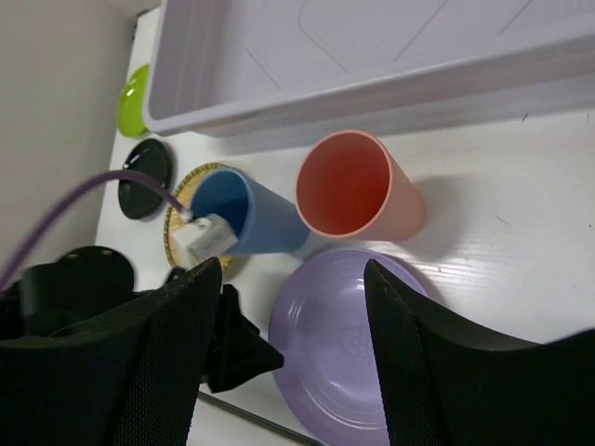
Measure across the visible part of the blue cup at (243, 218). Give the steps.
Real size ≈ 13.5 cm
Endpoints: (195, 191), (295, 249)
Size in pixels = √((295 − 195)² + (249 − 191)²) = 116 px
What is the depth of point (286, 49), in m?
0.519
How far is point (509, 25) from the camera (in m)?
0.351
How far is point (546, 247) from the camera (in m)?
0.306
